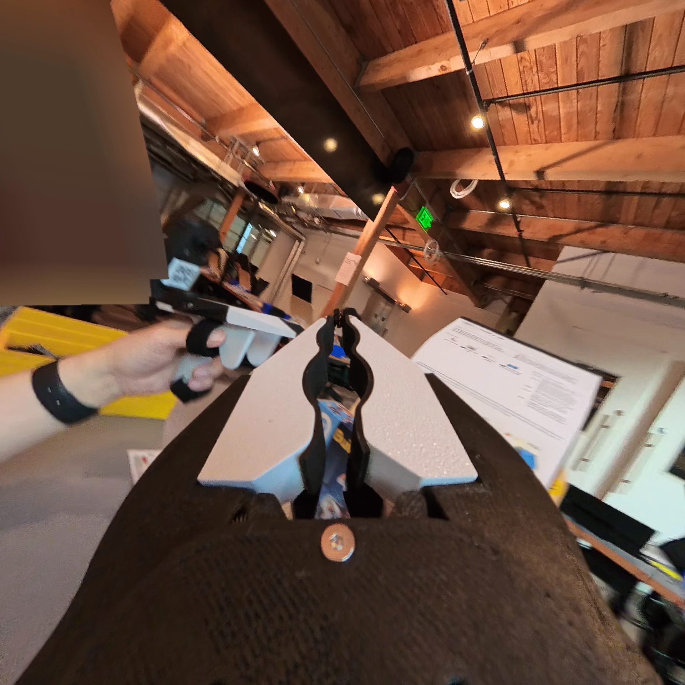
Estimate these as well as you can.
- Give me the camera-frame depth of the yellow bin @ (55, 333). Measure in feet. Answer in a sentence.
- As far as I can tell, the yellow bin @ (55, 333) is 2.0 feet from the camera.
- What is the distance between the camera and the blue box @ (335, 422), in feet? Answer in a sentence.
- The blue box @ (335, 422) lies at roughly 1.5 feet from the camera.
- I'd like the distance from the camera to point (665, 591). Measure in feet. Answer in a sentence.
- The estimated depth of point (665, 591) from the camera is 3.4 feet.
